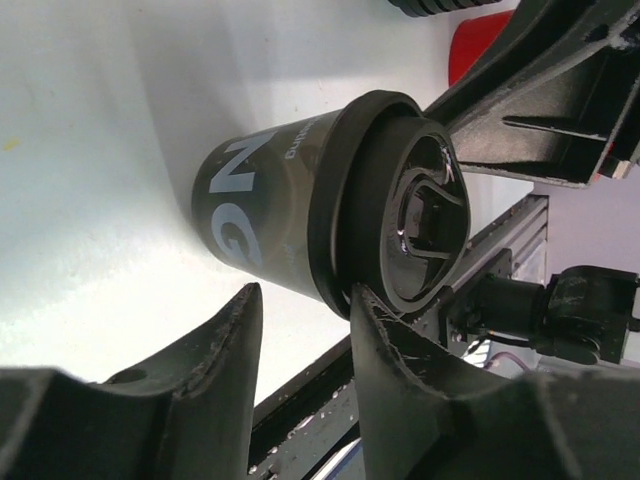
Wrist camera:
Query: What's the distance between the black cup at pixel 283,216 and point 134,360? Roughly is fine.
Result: distance from the black cup at pixel 283,216 to point 134,360 is roughly 0.10 m
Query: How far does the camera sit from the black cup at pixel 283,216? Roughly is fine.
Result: The distance from the camera to the black cup at pixel 283,216 is 0.15 m.
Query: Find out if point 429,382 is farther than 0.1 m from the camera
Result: no
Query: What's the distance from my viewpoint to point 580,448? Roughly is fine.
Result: Point 580,448 has a depth from the camera of 0.03 m.
